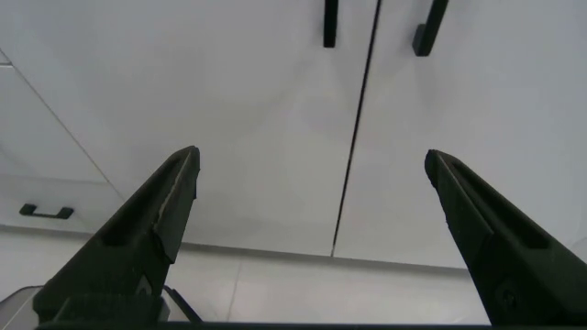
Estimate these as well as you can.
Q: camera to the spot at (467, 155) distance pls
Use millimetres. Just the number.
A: 371
